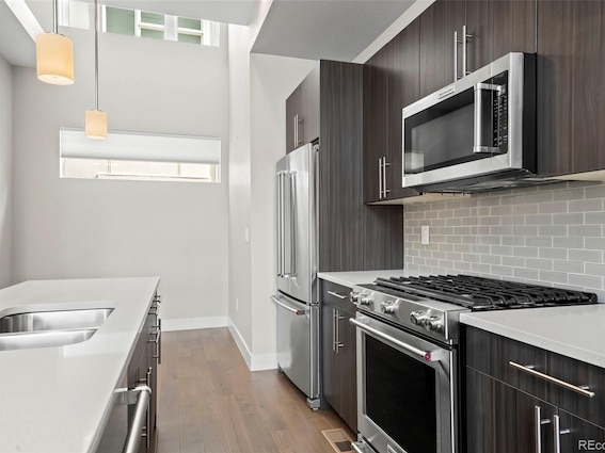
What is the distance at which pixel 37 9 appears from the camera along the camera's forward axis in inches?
193

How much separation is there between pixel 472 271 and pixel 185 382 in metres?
2.46

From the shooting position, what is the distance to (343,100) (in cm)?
305

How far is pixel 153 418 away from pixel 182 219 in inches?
133

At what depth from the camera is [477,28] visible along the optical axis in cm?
188

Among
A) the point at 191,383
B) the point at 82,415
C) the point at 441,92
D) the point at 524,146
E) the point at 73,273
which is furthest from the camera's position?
the point at 73,273

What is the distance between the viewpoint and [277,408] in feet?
9.86

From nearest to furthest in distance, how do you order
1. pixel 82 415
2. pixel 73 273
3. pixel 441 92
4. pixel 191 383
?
pixel 82 415, pixel 441 92, pixel 191 383, pixel 73 273

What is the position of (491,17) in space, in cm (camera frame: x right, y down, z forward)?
(79, -87, 180)

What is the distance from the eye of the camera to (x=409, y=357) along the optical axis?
5.98 ft

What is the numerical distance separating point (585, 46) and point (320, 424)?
7.97ft

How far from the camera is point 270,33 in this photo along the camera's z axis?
3391mm

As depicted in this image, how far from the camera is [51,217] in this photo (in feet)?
16.7

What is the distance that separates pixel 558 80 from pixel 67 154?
5169 mm

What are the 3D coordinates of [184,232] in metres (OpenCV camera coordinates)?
(-1.51, 0.08, 5.52)

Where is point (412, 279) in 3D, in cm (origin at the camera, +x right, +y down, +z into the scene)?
(59, 29, 230)

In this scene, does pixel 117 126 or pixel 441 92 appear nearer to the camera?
pixel 441 92

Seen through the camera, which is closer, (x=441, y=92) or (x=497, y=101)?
(x=497, y=101)

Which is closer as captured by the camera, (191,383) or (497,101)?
(497,101)

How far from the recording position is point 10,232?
192 inches

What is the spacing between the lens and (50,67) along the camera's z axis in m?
2.36

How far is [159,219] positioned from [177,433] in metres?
3.25

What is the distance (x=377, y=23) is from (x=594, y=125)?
2.16m
